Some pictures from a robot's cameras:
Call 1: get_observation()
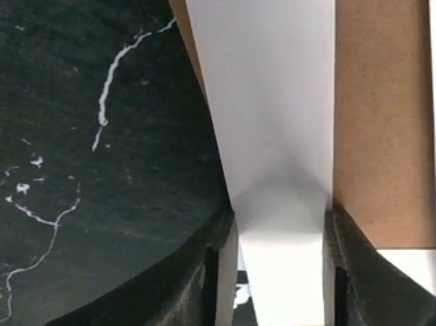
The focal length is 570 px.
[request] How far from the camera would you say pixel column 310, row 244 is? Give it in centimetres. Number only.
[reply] 15.7
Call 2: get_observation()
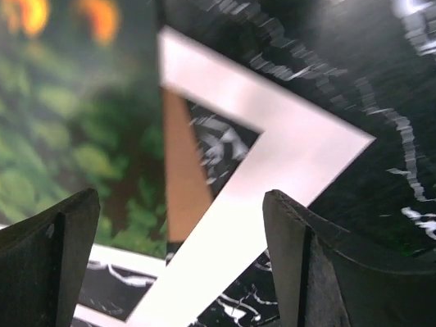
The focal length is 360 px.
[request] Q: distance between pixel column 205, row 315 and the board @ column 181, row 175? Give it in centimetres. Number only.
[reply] 15.9
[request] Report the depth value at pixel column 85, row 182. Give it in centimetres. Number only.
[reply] 23.2
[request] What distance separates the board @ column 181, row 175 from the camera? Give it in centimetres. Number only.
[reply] 21.8
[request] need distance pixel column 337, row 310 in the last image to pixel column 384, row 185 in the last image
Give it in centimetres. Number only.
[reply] 15.0
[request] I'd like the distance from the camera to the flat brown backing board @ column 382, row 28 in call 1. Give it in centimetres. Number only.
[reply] 9.7
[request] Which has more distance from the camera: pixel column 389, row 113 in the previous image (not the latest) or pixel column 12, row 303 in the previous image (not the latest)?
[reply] pixel column 12, row 303 in the previous image (not the latest)
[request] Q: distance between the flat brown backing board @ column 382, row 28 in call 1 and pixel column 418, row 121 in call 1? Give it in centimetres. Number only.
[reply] 2.6
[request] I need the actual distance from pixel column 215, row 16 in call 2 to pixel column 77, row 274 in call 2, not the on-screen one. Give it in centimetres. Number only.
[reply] 12.3
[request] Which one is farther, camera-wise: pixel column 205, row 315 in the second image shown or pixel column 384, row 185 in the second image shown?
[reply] pixel column 205, row 315 in the second image shown
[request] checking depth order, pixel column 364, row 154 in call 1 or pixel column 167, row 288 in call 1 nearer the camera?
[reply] pixel column 167, row 288 in call 1
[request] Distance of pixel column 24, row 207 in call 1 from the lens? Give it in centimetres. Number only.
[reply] 16.2
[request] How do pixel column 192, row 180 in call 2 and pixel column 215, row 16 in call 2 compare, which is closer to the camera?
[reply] pixel column 215, row 16 in call 2
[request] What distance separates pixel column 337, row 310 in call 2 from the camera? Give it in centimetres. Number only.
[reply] 7.7
